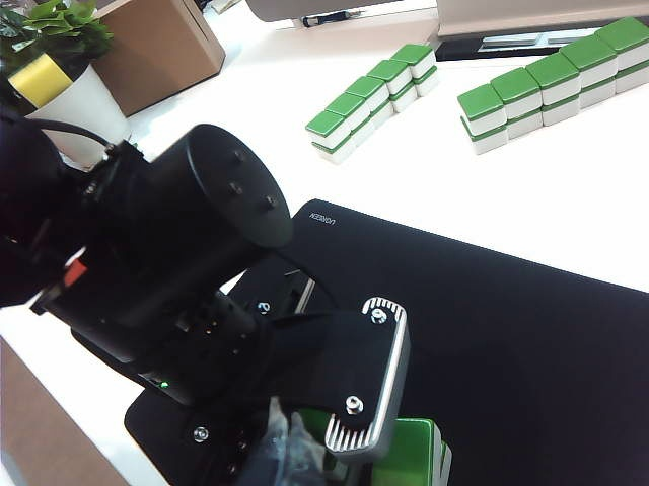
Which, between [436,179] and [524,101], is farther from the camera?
[436,179]

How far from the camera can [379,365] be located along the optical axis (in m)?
0.203

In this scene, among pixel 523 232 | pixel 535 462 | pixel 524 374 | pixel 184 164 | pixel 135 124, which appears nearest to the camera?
pixel 184 164

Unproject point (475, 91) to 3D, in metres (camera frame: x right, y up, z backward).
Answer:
(0.138, 0.143, -0.441)

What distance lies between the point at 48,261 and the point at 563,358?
11.40 inches

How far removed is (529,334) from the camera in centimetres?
31.3

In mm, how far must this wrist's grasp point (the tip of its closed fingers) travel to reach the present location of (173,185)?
109

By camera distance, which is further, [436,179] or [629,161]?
[436,179]

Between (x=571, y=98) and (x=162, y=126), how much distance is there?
2.239ft

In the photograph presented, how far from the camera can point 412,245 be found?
40.7 cm

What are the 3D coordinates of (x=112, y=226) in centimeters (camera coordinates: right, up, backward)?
(-8.6, 0.6, -18.2)

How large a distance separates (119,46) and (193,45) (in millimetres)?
132

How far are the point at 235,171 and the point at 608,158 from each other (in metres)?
0.332

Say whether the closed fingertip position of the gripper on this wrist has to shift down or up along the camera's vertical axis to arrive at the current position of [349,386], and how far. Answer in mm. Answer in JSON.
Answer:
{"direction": "down", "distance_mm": 25}

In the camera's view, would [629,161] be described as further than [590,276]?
Yes

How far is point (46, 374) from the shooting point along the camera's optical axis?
1.690ft

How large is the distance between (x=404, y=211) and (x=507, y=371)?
18.7cm

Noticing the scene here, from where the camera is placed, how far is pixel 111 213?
0.181 m

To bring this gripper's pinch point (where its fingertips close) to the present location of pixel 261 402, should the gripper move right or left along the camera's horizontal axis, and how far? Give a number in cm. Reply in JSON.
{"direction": "left", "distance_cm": 2.4}

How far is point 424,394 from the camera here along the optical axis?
317 mm

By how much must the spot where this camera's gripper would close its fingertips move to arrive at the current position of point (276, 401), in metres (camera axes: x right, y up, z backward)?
(-0.016, -0.036, -0.114)

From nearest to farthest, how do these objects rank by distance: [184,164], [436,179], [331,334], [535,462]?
[184,164] → [331,334] → [535,462] → [436,179]

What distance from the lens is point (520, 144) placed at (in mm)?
435

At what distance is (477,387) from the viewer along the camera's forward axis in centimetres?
30.5

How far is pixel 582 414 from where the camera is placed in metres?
0.270

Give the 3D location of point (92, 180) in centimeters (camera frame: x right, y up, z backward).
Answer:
(-9.7, 2.5, -18.9)

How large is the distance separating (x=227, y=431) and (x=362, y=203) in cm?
29.2
